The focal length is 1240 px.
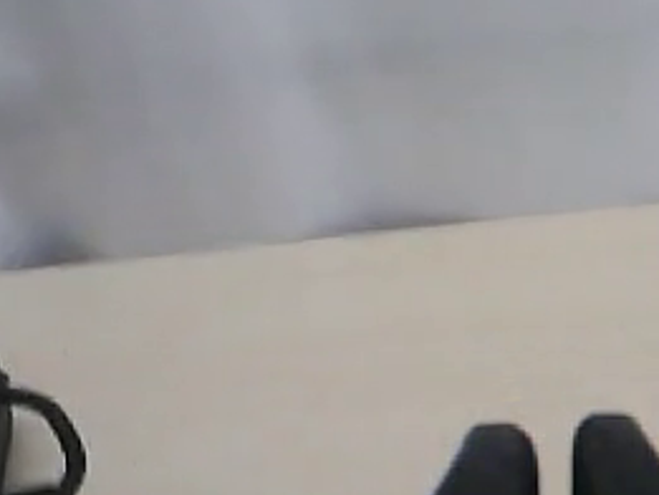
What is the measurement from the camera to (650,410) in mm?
525

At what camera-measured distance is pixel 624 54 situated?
692 millimetres

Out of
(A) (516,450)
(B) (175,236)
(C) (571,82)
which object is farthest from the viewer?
(B) (175,236)

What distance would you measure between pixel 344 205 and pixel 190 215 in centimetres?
9.4

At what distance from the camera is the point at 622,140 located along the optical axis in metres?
0.716

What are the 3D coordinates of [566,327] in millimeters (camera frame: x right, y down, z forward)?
(117, 40, 606)

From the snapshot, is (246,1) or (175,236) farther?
(175,236)

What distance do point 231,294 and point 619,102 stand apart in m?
0.248

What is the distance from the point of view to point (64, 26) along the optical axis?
73.0cm

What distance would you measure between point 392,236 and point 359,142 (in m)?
0.060

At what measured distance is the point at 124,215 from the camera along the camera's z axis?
2.563 ft

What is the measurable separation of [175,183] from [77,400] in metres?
0.178

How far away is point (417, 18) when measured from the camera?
699mm

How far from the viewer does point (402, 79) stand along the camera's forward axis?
0.716m

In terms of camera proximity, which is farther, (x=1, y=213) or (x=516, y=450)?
(x=1, y=213)

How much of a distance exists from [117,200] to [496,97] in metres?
0.238

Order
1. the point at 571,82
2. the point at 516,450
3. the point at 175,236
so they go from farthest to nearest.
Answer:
the point at 175,236
the point at 571,82
the point at 516,450

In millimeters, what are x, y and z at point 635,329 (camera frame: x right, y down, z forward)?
(148, 40, 591)

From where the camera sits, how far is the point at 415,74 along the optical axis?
2.345 feet

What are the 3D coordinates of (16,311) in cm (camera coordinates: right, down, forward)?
(-17.6, 3.6, 74.5)

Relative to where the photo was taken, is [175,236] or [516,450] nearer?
[516,450]

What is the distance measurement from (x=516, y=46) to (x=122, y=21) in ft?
0.729

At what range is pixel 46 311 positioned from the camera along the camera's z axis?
0.737 meters
